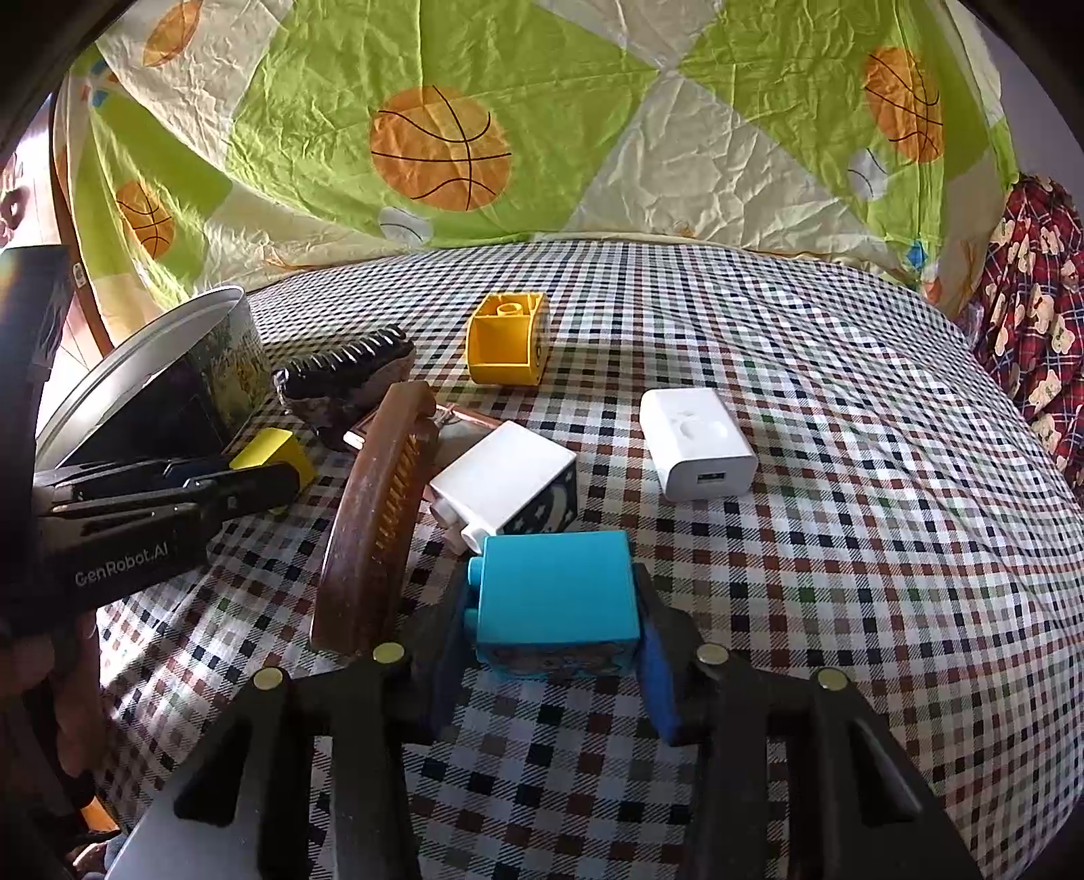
The width across the blue block at (555, 597) works out to 0.04 metres.
Measured from the camera, the blue block at (555, 597) is 0.10 metres away.
The distance of the yellow block at (509, 325) from the blue block at (555, 597) is about 0.14 metres.
